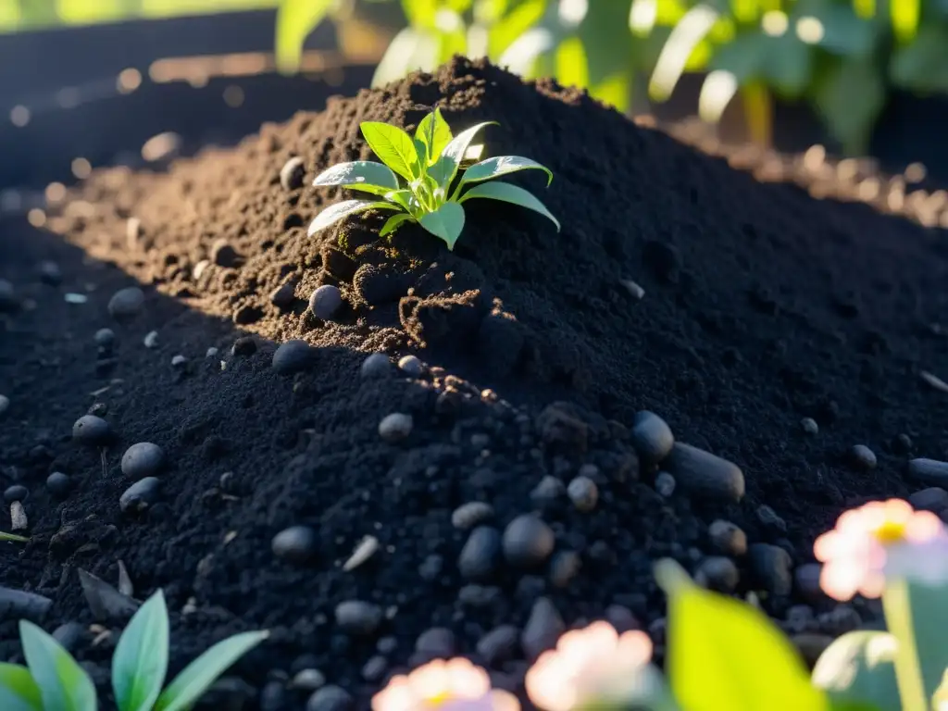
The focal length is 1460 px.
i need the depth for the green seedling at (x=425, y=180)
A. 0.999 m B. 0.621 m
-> B
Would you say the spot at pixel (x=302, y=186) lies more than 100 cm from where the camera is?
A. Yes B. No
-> B
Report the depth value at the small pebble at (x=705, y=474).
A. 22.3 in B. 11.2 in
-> A
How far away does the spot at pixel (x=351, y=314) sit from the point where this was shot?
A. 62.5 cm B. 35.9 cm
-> A
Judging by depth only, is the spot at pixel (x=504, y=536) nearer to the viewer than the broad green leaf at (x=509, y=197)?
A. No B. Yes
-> B
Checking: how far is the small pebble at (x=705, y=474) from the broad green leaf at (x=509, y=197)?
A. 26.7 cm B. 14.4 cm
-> B
